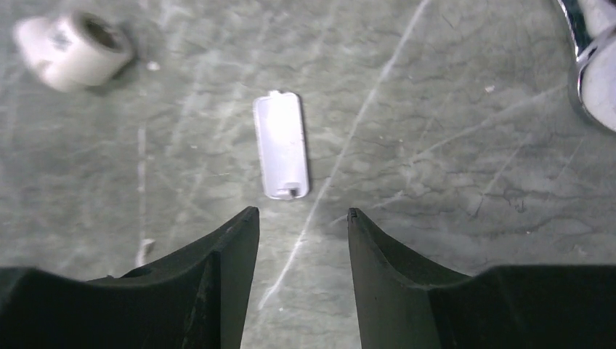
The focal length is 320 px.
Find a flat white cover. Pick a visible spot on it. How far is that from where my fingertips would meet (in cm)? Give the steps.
Where the fingertips would meet: at (301, 212), depth ≈ 14.9 cm
Flat white cover: at (282, 154), depth ≈ 18.6 cm
Ahead = object depth - fingertip depth = 18.6 - 14.9 = 3.7 cm
Right of the fingertips ≈ -1.3 cm
Down from the fingertips ≈ -3.0 cm
Straight-line distance = √(ahead² + right² + down²) = √(3.7² + (-1.3)² + (-3.0)²) = 4.9 cm
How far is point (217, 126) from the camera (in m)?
0.20
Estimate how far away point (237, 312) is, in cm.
10.5
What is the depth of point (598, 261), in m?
0.15
